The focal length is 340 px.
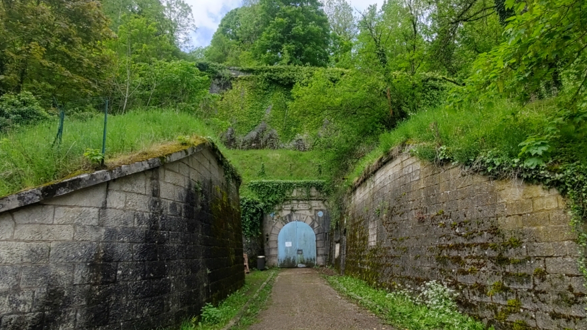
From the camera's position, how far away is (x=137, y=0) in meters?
28.4

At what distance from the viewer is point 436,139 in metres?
6.19

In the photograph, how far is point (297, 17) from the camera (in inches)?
1168

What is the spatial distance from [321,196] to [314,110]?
606 centimetres

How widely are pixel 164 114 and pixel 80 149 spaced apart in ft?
9.95

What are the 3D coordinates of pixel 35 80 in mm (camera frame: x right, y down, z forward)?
(-7568, -2482, 10295)

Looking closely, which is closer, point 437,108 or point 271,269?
point 437,108

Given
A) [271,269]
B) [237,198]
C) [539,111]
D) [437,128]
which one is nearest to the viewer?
[539,111]

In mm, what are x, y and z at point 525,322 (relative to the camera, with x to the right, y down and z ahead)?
(2713, 1836, 3853)

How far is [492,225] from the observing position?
4.53 meters

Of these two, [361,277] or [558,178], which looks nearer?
[558,178]

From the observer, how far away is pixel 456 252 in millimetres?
5179

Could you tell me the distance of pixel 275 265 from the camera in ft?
56.5

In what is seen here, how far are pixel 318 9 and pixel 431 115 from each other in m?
27.7

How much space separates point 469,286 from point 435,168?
2154mm

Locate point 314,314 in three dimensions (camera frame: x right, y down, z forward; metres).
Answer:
(0.40, 2.75, 6.20)

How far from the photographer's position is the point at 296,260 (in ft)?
57.0

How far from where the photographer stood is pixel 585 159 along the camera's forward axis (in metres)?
3.59

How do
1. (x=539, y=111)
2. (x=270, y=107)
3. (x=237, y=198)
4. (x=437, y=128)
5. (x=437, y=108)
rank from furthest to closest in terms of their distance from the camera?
(x=270, y=107), (x=237, y=198), (x=437, y=108), (x=437, y=128), (x=539, y=111)

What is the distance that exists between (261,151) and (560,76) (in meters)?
16.7

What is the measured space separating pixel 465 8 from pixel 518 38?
4.49 m

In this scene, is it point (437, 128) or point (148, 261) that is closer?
point (148, 261)

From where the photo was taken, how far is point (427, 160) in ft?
20.7
